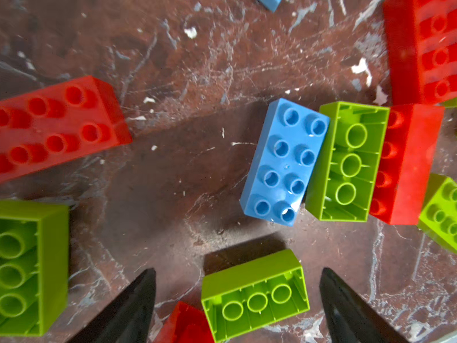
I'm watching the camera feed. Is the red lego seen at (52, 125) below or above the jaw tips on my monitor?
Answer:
In the picture, the red lego seen at (52, 125) is above the jaw tips.
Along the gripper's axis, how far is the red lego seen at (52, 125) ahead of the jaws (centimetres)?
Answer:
2.9 centimetres.
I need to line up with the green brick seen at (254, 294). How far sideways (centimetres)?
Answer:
1.2 centimetres to the right.
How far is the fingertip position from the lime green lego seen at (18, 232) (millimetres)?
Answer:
My estimate: 111 millimetres.
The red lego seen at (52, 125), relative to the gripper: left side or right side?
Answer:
From what I can see, left.
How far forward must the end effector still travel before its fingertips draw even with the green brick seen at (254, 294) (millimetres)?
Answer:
The green brick seen at (254, 294): 13 millimetres.
